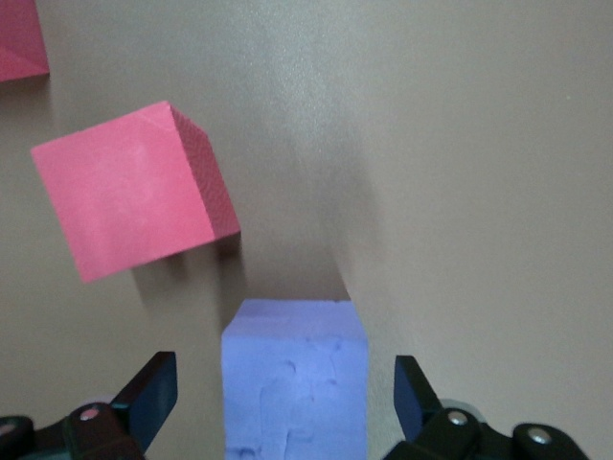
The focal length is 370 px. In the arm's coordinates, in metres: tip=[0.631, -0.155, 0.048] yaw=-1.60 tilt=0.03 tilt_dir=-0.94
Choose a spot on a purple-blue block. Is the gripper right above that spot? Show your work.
Purple-blue block: at (294, 355)
Going straight down, the gripper lands at: (286, 374)
Offset right in the picture ≈ 0.005 m
Offset up in the picture ≈ 0.012 m
Picture right, in the arm's axes = (cos(yaw), sin(yaw)) = (cos(-1.60), sin(-1.60)) = (-0.029, -1.000)
Picture up, in the arm's axes = (-sin(yaw), cos(yaw)) = (1.000, -0.029)
Move = offset right * picture right + offset up * picture up = 0.005 * (-0.029, -1.000) + 0.012 * (1.000, -0.029) = (0.012, -0.005) m
Target = tip + move = (0.631, -0.155) + (0.012, -0.005) = (0.643, -0.160) m
Length of the move = sqrt(0.012^2 + (-0.005)^2) = 0.013 m
Lined up (within 0.02 m)? 0.013 < 0.02, so yes
